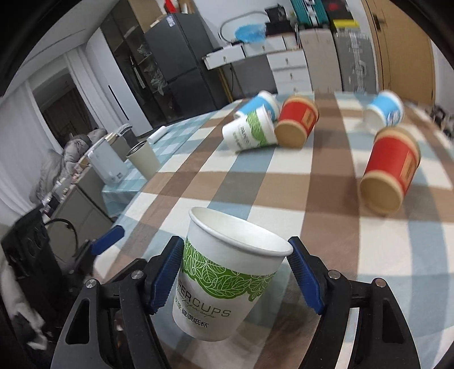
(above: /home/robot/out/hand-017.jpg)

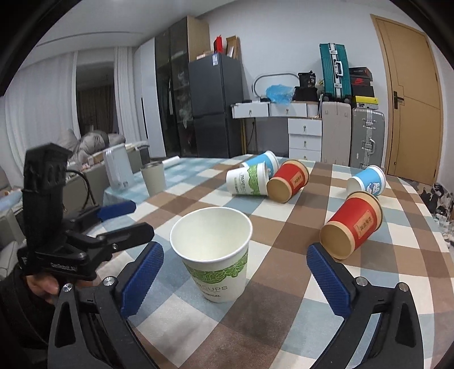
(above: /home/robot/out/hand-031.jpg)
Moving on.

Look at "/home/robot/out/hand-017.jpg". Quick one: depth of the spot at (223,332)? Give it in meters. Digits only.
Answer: 0.088
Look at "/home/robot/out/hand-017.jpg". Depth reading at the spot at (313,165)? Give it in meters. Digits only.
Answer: 0.229
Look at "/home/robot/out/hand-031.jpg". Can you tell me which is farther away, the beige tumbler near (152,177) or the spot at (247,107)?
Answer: spot at (247,107)
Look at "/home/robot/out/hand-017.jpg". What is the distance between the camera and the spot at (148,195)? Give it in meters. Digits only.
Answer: 0.334
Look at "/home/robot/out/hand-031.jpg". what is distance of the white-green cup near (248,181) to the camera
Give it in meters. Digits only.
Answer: 0.347
